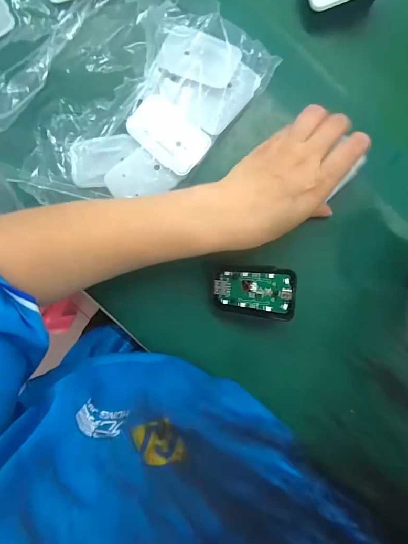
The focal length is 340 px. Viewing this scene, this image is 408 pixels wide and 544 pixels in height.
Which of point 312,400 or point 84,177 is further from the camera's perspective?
point 312,400

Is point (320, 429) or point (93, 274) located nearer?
point (93, 274)

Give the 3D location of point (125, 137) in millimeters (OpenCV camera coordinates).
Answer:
(-71, -121, 301)

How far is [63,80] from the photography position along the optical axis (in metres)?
0.294

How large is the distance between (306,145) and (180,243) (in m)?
0.119

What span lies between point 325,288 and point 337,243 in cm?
4.4

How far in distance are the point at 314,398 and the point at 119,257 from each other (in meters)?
0.227

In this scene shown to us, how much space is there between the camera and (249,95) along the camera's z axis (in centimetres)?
29.9

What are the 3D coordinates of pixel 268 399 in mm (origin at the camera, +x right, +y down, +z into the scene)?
(61, 120, 335)

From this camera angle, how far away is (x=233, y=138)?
0.318 meters

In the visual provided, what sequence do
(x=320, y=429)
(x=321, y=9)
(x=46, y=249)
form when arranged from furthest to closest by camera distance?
(x=320, y=429) → (x=321, y=9) → (x=46, y=249)

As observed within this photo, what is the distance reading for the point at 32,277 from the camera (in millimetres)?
238

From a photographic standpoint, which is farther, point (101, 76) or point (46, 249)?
point (101, 76)

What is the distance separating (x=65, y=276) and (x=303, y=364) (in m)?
0.233

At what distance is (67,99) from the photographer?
0.305 metres

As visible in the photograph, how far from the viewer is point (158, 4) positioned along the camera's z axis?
0.888ft

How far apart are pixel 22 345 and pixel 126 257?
9.0cm

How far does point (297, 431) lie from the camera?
0.331 m

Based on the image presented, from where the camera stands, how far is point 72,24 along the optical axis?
292 mm

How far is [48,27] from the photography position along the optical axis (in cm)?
29.5

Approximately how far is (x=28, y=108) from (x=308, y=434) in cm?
39.1

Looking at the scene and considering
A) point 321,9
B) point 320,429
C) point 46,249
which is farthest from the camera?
point 320,429

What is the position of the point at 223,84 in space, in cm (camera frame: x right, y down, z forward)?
(1.7, -16.3, 29.0)
